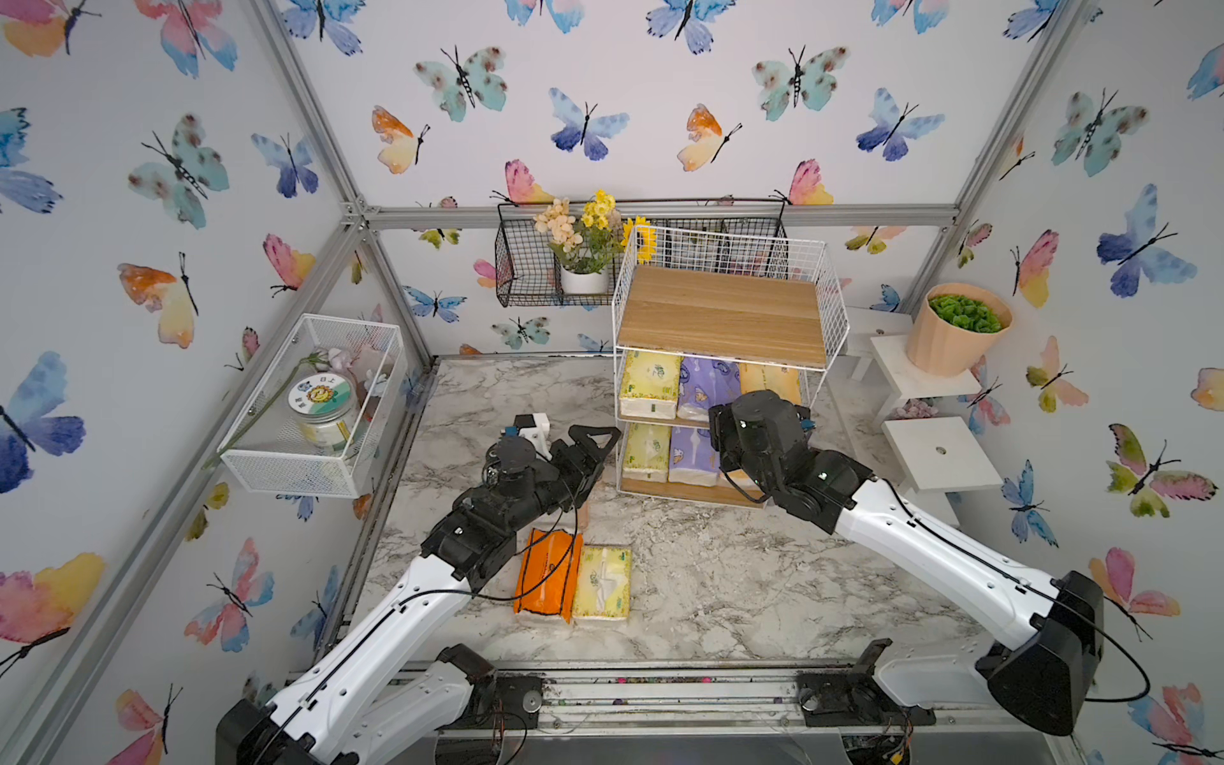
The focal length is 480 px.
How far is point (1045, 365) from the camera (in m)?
0.774
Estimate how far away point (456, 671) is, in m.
0.643
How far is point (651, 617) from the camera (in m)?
0.838
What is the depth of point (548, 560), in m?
0.824
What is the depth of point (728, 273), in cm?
78.1
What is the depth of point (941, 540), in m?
0.463
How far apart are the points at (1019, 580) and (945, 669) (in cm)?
17.0
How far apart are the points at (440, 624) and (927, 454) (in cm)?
82.6
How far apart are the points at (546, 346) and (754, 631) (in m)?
0.815
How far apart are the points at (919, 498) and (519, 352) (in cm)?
97.7
